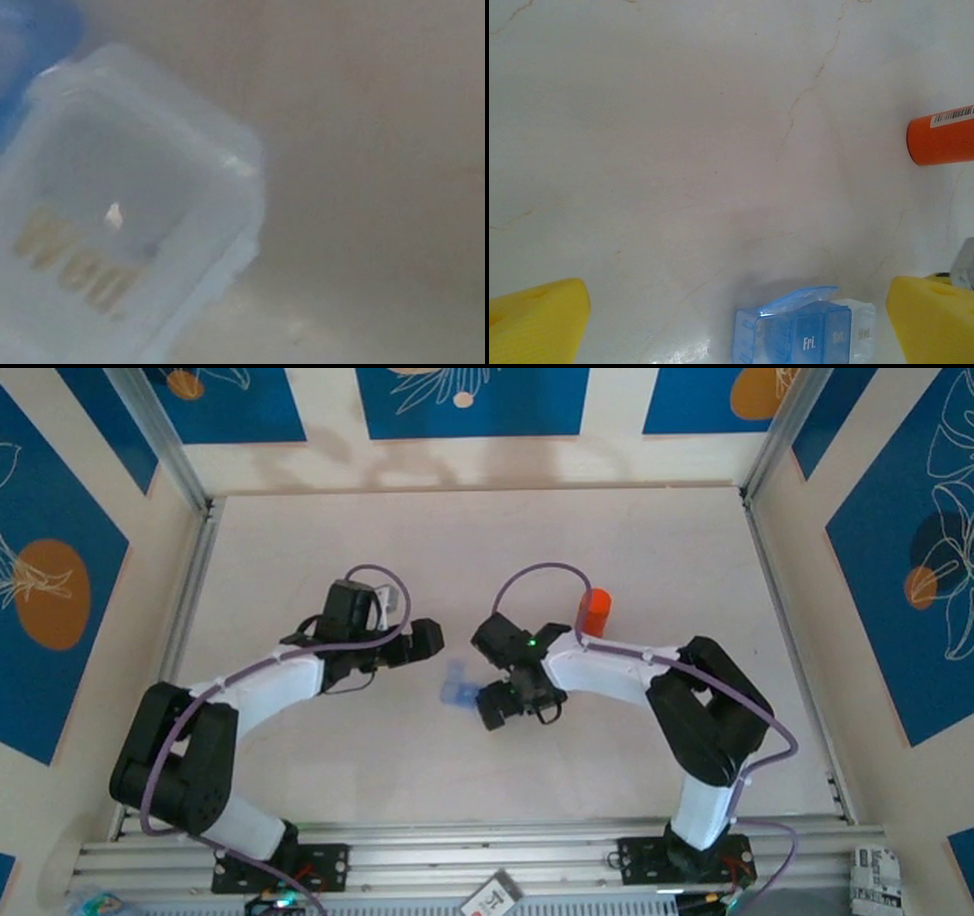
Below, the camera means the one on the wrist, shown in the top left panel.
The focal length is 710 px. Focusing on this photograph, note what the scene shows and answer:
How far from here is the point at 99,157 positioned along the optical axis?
8.9cm

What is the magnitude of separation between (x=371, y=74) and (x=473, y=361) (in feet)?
0.153

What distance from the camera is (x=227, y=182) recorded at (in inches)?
3.72

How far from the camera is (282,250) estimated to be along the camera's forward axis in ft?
0.333

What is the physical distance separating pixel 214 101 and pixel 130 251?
23 millimetres

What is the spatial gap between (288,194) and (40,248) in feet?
0.110

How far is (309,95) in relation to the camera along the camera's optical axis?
93 mm

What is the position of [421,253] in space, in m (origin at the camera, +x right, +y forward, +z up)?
(0.025, 0.101, -0.010)

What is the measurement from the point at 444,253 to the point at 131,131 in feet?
0.154

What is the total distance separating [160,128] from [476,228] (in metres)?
0.046

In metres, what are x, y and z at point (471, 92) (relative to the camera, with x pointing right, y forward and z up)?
(0.030, 0.092, 0.012)

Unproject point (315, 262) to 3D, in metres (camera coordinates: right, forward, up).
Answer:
(0.010, 0.102, -0.011)

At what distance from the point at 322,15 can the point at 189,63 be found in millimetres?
18

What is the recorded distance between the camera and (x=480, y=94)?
92 mm

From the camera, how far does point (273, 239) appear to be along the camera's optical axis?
0.101 m

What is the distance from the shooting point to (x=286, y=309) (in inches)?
4.13

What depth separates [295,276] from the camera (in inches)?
4.05

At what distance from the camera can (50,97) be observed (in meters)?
0.087
